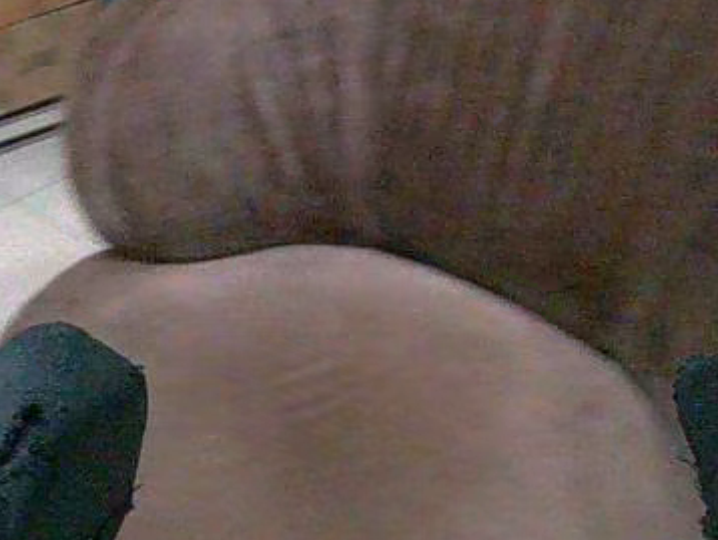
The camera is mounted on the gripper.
- The point at (700,259) or the point at (183,201): which one is farther away from the camera? Tell me briefly.
- The point at (183,201), it's more distant.
- Please report the distance between the lens and the point at (299,424). Tell me briefly.
- The camera is 62cm from the point at (299,424).
- Distance, the point at (700,259) to the point at (183,201)? Tell me briefly.
- They're about 48cm apart.
- What distance separates the point at (674,87) from the point at (299,424)? Tell me briefly.
- The distance is about 39cm.
- What's the spatial distance between the point at (578,241) and the point at (374,103)? Tell me briefly.
- Straight line: 24cm.
- If you measured from the camera, would the point at (674,87) or the point at (398,312) be closer? Tell me briefly.
- Pretty sure it's the point at (674,87).
- Depth of the point at (578,241) from the viewer? Tell me briefly.
- The point at (578,241) sits about 71cm away.
